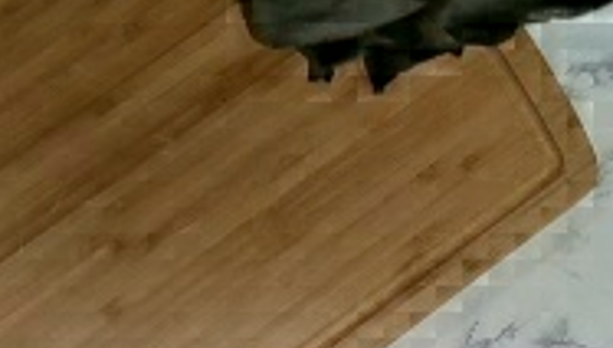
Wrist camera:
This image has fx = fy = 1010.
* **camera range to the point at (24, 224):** 45 centimeters
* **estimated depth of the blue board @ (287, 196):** blue board not visible
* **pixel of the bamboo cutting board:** (73, 261)
